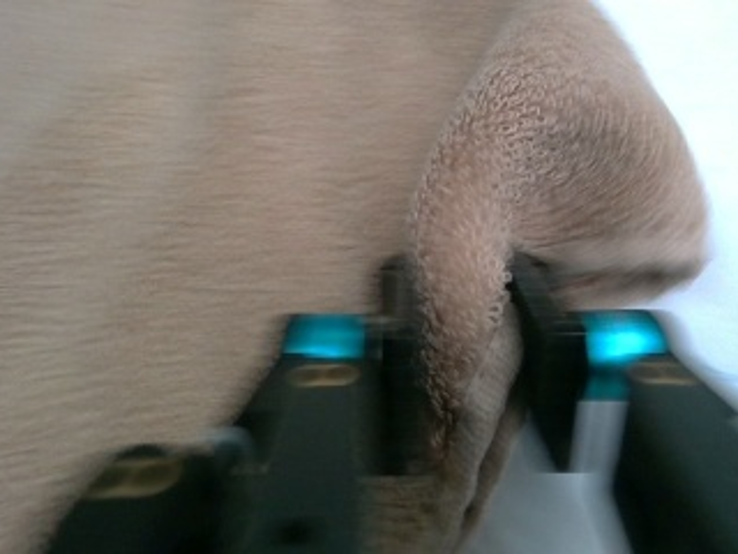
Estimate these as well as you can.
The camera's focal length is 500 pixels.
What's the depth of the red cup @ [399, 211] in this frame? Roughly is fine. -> No red cup in view, so I can't say.
Depth estimate for pixel [58, 292], please. Roughly is fine. -> 13 centimeters
Find the towel. Give the pixel, then the depth in centimeters. -> [151, 206], 14 centimeters
Which is nearer in depth, pixel [577, 416] or pixel [490, 24]? -> Pixel [577, 416]
